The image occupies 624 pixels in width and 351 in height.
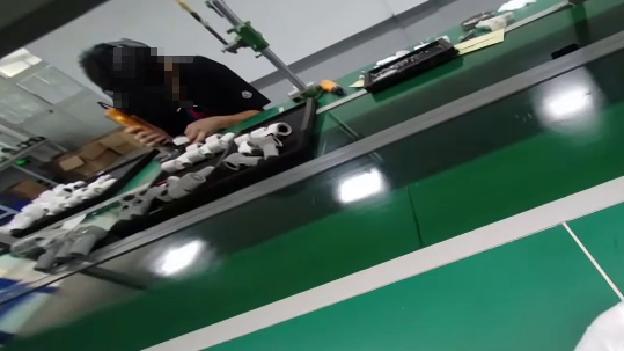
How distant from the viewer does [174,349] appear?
53.7 cm

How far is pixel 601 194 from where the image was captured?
29.3cm

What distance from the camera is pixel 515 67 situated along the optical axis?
0.875 metres

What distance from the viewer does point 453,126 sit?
1.326 m

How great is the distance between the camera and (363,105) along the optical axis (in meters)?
1.094

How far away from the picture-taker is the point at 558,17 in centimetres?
82.3

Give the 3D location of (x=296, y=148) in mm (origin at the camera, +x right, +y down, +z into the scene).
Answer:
(-27, -80, 938)

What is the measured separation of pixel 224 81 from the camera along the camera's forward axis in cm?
169.3

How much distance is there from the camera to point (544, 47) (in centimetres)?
83.8

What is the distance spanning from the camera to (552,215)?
1.031 ft
